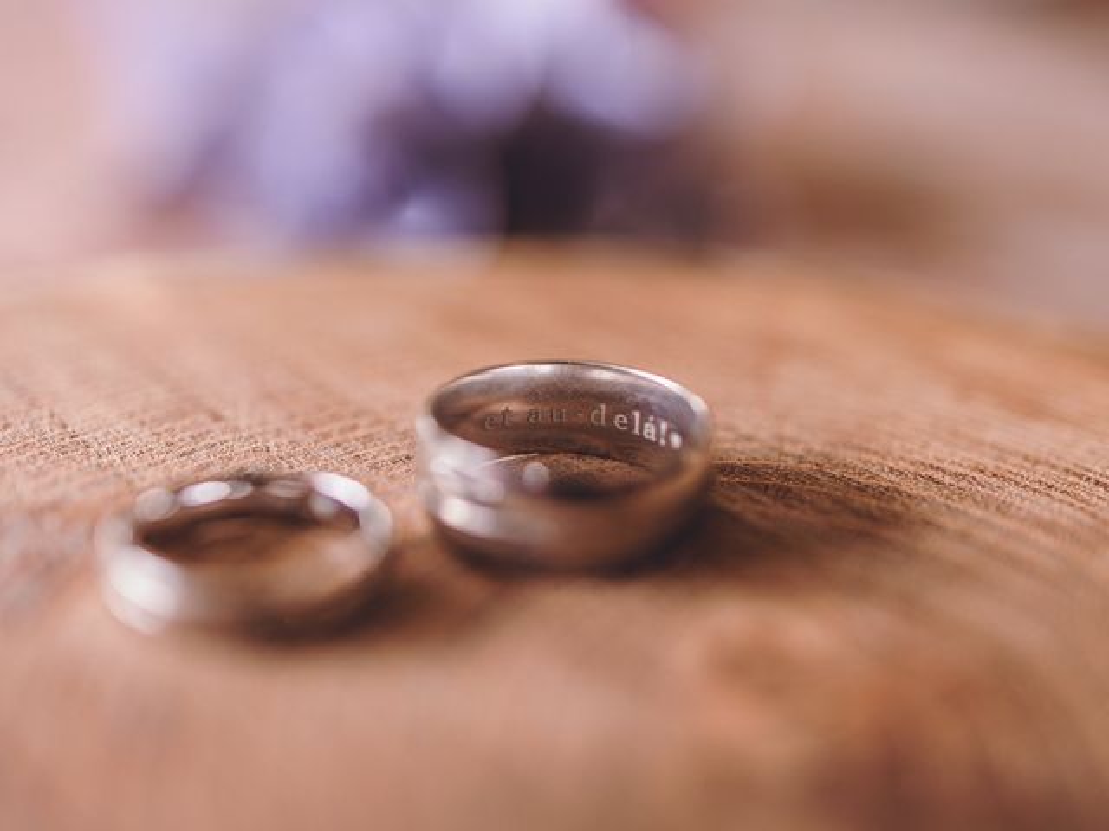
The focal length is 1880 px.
> Length of the wedding ring at pixel x=241, y=577 (longest side)?
0.020 m
